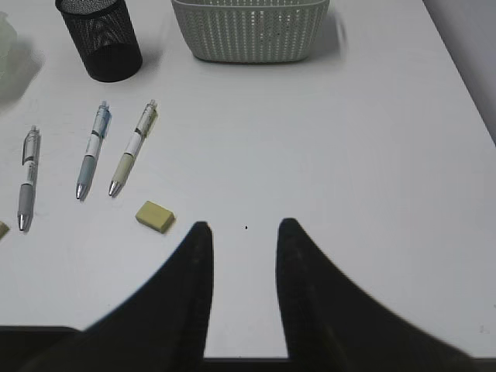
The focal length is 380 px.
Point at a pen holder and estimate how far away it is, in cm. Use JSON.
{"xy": [101, 39], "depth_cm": 47.5}
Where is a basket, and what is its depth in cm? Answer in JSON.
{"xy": [248, 32], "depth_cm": 48.1}
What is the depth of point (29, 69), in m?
0.538
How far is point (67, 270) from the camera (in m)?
0.355
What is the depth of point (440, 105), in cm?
46.9
